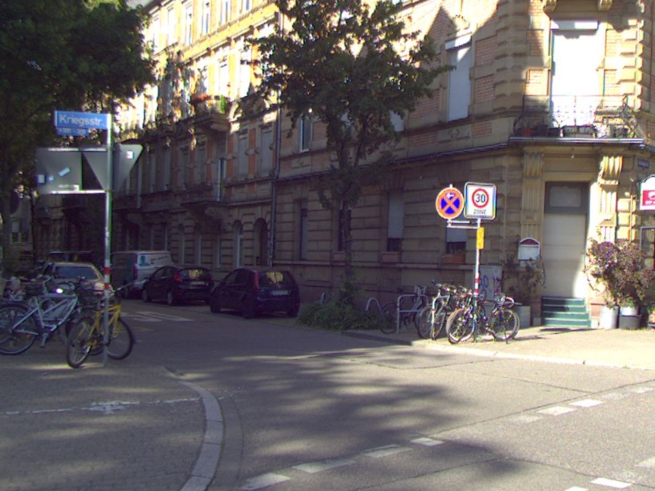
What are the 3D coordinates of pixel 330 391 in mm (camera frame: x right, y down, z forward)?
(38, 1667, 8845)

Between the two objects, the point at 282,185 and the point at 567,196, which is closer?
the point at 567,196

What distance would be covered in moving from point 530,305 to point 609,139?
13.8 feet

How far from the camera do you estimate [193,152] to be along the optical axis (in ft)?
120

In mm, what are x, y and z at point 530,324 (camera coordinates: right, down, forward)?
(4978, 1859, 18245)

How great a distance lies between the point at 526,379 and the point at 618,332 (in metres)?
7.47

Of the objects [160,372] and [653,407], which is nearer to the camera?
[653,407]

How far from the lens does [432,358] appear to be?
12.4m

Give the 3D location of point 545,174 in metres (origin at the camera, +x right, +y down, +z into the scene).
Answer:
(5.50, -1.70, 18.91)

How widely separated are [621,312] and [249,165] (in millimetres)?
17836

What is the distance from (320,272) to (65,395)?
61.7ft

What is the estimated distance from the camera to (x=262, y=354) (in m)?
12.8

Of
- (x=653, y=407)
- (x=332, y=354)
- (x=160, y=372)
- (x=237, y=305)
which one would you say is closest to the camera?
(x=653, y=407)

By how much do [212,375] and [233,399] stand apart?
6.02 ft

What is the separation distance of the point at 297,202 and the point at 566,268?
11781 millimetres

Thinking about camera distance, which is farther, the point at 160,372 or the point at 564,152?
the point at 564,152

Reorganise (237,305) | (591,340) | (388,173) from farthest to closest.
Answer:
1. (237,305)
2. (388,173)
3. (591,340)

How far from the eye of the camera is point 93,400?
25.3ft

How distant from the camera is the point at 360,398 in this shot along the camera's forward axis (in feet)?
28.1

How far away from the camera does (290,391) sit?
354 inches

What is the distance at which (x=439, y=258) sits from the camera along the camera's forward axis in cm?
2126

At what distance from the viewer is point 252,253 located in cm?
3102

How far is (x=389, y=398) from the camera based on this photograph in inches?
339
